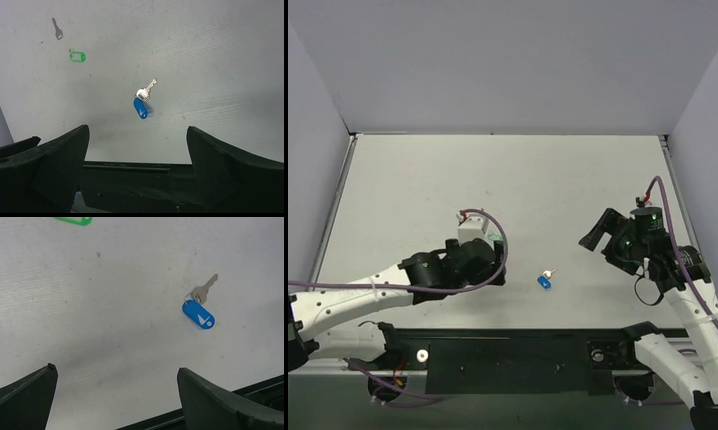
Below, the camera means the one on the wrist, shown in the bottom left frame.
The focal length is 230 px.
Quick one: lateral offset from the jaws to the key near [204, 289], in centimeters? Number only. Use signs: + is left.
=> -11.5
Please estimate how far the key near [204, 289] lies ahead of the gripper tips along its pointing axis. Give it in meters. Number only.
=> 0.176
